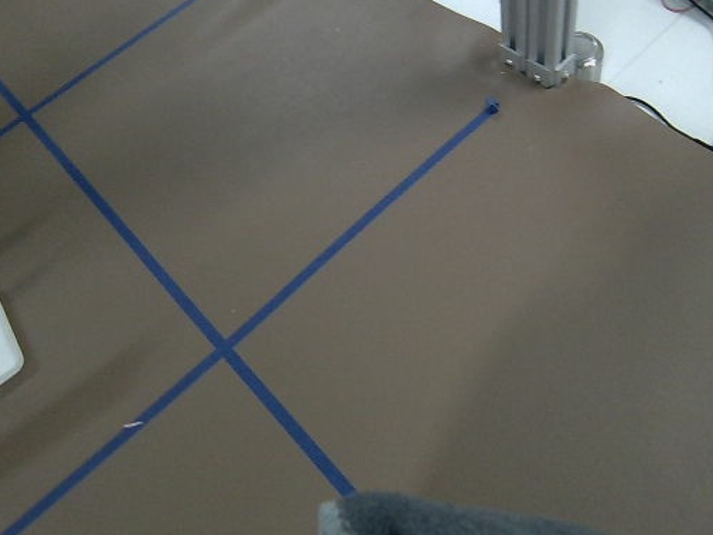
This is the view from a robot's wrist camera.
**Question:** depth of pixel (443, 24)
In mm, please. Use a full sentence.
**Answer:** The depth of pixel (443, 24) is 675 mm.

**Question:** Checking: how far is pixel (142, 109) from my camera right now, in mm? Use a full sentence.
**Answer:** Pixel (142, 109) has a depth from the camera of 702 mm.

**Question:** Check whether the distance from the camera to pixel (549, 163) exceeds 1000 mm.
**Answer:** no

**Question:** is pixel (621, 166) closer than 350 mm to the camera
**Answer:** no

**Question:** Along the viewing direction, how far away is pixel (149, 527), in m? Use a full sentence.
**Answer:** Relative to the camera, pixel (149, 527) sits at a depth of 0.478 m.

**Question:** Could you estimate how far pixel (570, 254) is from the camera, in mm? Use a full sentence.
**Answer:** The camera sees pixel (570, 254) at a depth of 515 mm.

